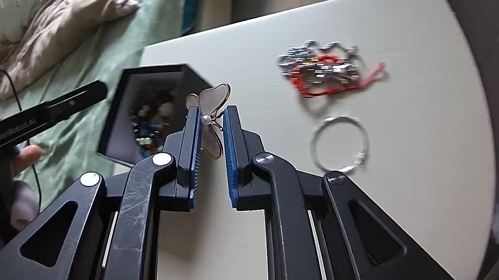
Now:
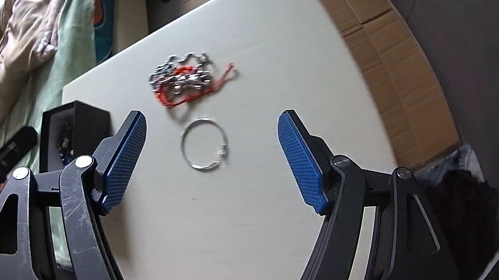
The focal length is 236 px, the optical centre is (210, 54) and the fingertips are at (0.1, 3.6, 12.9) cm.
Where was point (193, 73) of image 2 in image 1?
[338, 64]
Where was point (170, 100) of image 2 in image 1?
[307, 89]
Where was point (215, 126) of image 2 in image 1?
[358, 127]
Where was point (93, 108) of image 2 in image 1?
[199, 79]
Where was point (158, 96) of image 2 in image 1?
[292, 81]
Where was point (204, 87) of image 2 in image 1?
[351, 82]
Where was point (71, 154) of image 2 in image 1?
[154, 127]
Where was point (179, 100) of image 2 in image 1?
[318, 90]
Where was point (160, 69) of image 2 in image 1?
[295, 52]
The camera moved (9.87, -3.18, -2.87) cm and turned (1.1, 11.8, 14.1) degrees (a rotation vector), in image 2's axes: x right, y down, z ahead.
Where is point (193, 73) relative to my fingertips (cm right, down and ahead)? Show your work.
Match in image 1: (338, 64)
Lens distortion: too large to triangulate
Depth by eye: about 25.5 cm
Right of the camera = (x - centre x) * depth / focal length = (193 - 210) * 25.5 / 236 = -1.8 cm
Down from the camera = (y - centre y) * depth / focal length = (73 - 54) * 25.5 / 236 = 2.1 cm
Offset = (right, down, depth) - fingertips = (-1.8, 2.1, 25.5) - (0.1, 3.6, 12.9) = (-1.9, -1.5, 12.6) cm
Between the fingers? no
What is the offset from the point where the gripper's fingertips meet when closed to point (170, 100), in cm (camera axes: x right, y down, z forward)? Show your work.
Match in image 1: (307, 89)
Lens distortion: too large to triangulate
Depth by eye: about 25.9 cm
Right of the camera: about -4.6 cm
Down from the camera: about 5.3 cm
Offset = (right, down, depth) - fingertips = (-4.6, 5.3, 25.9) - (0.1, 3.6, 12.9) = (-4.7, 1.7, 13.0) cm
Between the fingers? no
